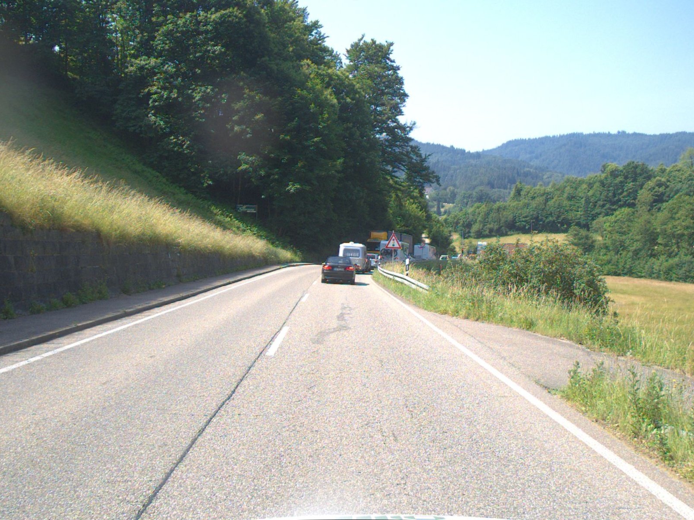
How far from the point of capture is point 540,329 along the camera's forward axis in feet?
50.3

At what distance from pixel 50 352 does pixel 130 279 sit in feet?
36.4

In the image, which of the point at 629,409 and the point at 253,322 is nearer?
the point at 629,409

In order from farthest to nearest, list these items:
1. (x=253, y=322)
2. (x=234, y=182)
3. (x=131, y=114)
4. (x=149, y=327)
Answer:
(x=234, y=182)
(x=131, y=114)
(x=253, y=322)
(x=149, y=327)

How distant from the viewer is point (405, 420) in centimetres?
639

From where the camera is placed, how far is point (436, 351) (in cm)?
1118

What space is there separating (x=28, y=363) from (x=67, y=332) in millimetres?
3156

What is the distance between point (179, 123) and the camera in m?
69.1

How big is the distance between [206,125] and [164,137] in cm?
441

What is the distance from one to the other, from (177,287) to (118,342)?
14.7 m

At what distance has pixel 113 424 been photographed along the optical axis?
6.13 m

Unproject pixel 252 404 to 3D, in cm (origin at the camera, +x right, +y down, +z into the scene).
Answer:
(-95, 138, 704)

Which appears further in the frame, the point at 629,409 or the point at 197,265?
the point at 197,265

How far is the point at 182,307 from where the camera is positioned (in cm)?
1869

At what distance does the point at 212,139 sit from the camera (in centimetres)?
7500

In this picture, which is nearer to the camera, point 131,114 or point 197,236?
point 197,236

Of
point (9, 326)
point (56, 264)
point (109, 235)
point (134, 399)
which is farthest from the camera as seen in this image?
point (109, 235)

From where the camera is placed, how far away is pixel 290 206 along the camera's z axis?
237 ft

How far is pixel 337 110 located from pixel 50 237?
62694mm

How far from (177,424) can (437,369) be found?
4.17 meters

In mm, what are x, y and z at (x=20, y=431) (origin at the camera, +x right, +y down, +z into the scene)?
(-2720, 1366, 5860)

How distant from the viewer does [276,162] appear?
72690 millimetres

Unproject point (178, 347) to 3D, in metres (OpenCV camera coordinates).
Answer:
(-2.63, 1.30, 11.01)
